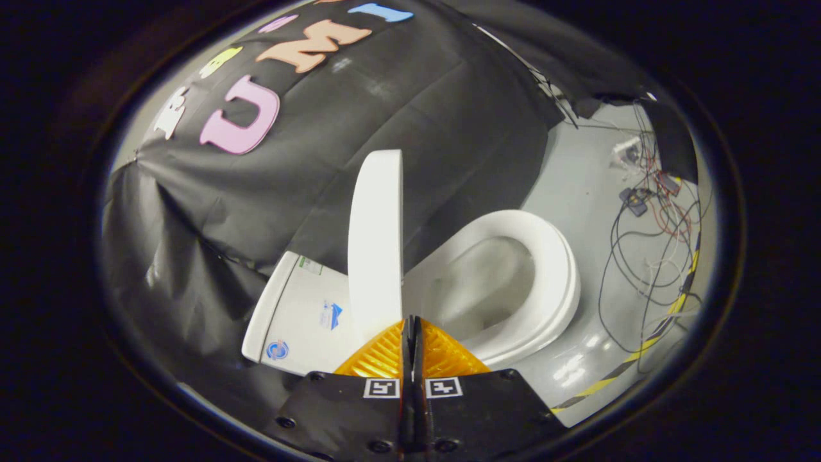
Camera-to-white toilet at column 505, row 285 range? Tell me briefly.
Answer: Roughly 407 mm from the viewpoint.
